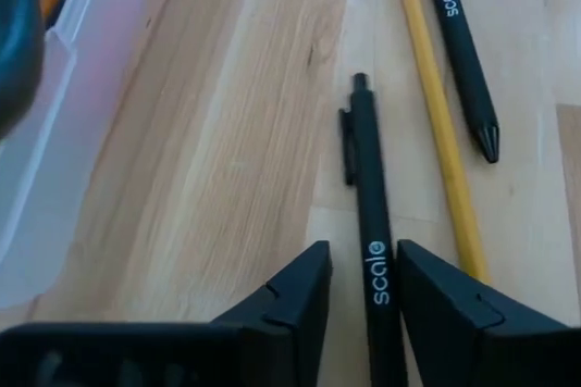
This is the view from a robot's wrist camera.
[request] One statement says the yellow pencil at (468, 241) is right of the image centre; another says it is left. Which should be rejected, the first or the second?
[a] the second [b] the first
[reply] a
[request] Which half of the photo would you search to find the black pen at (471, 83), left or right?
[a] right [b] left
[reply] a
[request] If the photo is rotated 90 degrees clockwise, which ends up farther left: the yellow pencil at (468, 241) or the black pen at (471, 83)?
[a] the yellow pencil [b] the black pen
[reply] a
